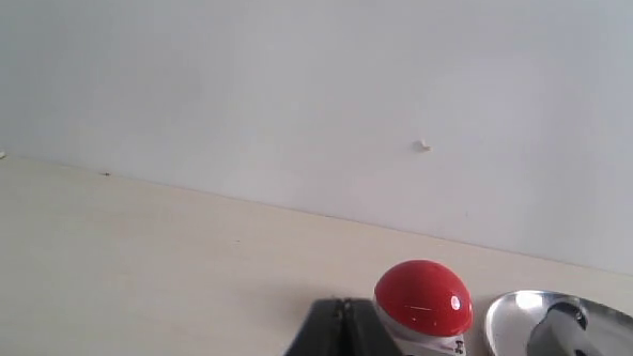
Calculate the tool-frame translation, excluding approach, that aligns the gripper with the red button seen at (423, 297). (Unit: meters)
Right by 0.069 m, down by 0.163 m
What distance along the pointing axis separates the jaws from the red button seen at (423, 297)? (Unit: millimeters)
About 286 mm
